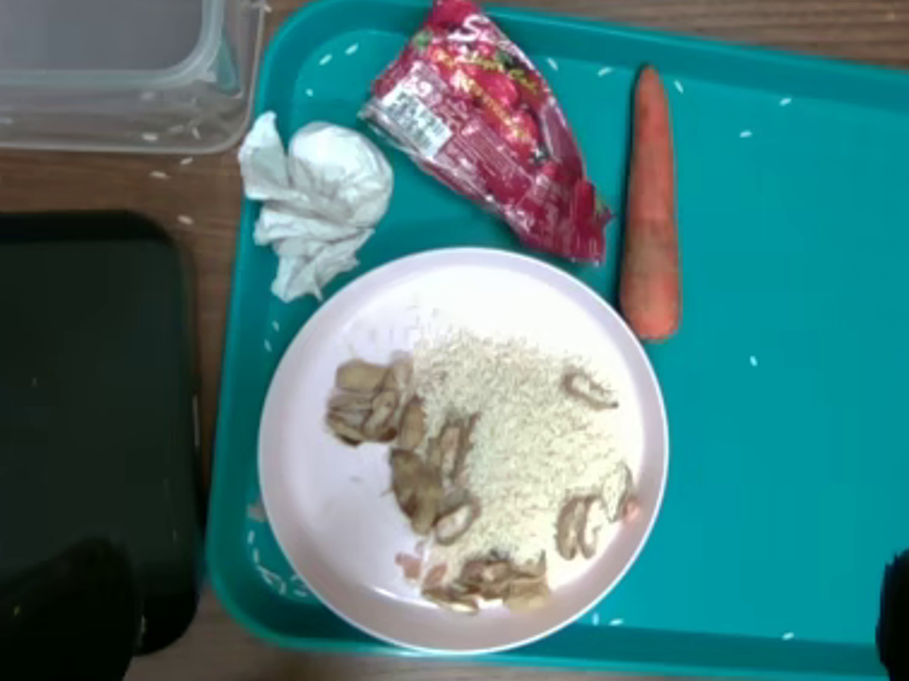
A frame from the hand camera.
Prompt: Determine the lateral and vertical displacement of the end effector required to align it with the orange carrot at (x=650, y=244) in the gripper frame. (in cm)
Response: 6.3 cm right; 6.0 cm down

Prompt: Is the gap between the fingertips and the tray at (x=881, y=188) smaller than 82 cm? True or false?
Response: true

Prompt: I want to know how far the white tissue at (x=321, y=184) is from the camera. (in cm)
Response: 33.3 cm

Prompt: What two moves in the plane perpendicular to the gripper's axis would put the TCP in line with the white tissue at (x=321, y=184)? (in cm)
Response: 8.1 cm left; 2.9 cm down

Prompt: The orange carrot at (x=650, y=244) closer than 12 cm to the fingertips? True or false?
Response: false

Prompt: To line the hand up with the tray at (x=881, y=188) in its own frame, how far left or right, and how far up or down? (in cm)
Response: 18.7 cm right; 4.9 cm down

